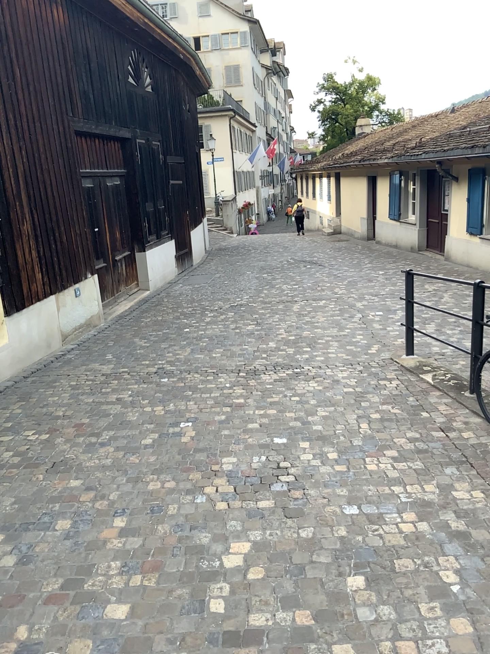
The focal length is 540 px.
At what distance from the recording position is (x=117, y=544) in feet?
9.20

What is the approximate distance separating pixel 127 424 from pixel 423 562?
2646 mm

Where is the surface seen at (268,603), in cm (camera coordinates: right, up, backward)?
(10, -120, -231)

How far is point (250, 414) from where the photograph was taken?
4531 mm

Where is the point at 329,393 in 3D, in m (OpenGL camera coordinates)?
(0.77, -0.66, -4.90)

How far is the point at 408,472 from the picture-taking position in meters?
3.38

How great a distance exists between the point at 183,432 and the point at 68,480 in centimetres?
98

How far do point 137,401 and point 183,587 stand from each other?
268cm

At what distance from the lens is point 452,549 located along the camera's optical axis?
8.54 ft

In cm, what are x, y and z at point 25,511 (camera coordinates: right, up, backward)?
(-128, -112, -319)

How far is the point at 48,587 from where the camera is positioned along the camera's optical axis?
2.48 m

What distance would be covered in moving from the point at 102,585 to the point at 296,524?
1020 mm

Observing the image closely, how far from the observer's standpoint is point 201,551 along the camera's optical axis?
269 cm

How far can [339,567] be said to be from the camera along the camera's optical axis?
99.0 inches

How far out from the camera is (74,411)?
4.82 metres

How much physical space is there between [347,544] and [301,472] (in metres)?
0.81

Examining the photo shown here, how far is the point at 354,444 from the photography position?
12.6ft
